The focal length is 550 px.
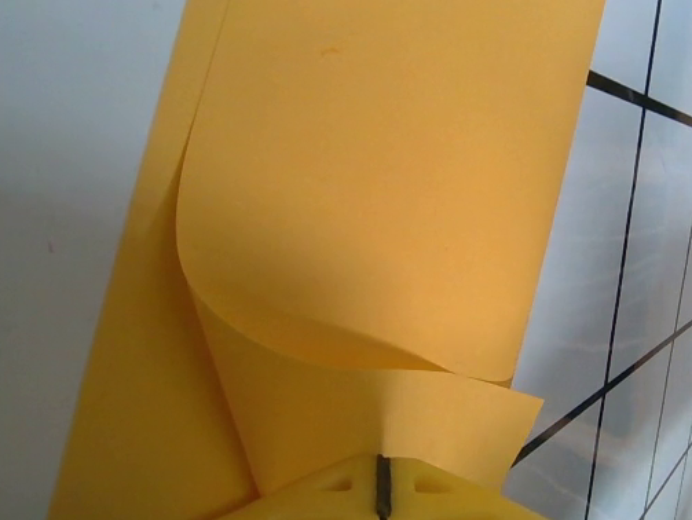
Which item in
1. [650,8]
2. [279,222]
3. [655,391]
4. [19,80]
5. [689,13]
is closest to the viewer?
[19,80]

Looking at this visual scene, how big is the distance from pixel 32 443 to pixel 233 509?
0.099ft

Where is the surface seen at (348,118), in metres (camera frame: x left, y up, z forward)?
(0.000, 0.020, 0.079)

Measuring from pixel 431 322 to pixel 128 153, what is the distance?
0.062 metres

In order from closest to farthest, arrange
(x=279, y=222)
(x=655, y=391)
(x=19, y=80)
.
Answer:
(x=19, y=80), (x=279, y=222), (x=655, y=391)

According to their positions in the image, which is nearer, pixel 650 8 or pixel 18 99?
pixel 18 99

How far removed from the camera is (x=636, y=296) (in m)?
0.201

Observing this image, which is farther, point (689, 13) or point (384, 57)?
point (689, 13)

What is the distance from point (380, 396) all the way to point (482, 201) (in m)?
0.044

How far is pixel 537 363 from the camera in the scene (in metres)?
0.143

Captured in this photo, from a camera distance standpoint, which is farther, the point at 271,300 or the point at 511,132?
the point at 511,132

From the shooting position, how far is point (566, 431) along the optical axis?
0.167 metres

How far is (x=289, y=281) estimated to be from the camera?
0.076 metres

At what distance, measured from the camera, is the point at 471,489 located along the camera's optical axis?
0.248ft

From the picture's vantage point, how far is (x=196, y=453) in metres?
0.069

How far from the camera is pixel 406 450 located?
10.0cm

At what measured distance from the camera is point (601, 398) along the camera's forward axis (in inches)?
7.45

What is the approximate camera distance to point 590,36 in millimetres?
131

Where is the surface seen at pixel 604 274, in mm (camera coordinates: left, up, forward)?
(-83, -5, 170)

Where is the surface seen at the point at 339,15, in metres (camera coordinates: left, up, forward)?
(0.001, 0.033, 0.074)

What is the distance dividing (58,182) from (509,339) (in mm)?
101

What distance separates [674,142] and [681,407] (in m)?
0.183
